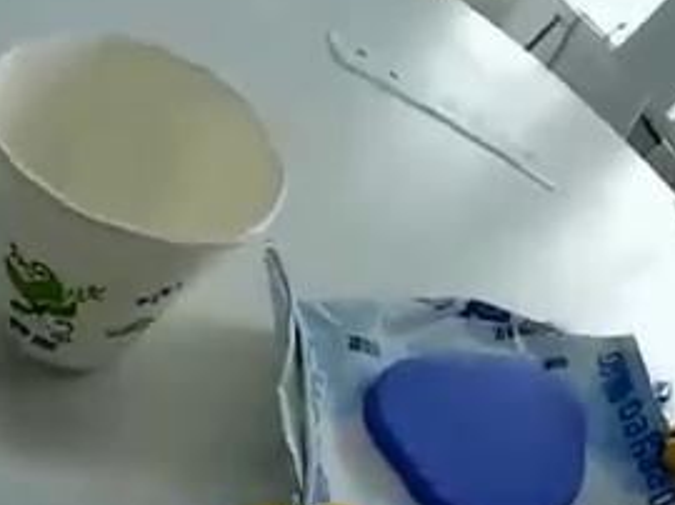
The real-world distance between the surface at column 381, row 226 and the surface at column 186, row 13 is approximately 19 centimetres.
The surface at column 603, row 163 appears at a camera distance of 83 centimetres.
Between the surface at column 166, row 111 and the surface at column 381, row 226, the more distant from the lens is the surface at column 381, row 226.
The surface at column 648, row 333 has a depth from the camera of 49 centimetres.
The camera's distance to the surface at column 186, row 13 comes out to 31 centimetres.
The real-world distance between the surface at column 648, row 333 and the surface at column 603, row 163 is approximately 44 centimetres.
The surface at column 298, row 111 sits 31 centimetres from the camera.
